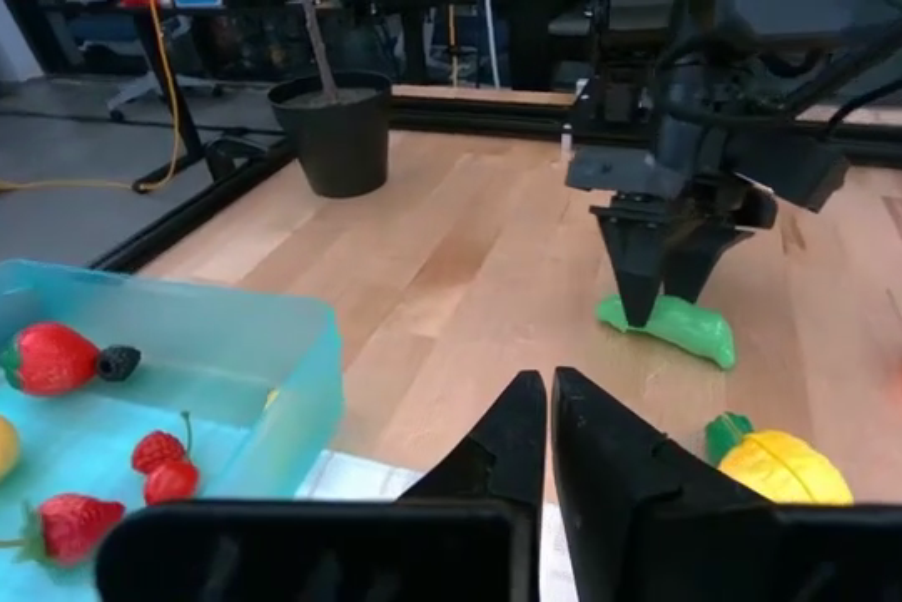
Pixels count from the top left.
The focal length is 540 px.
I want to know the distance between the gripper fingertips and the red strawberry at <74, 519>.
Answer: 24.9 cm
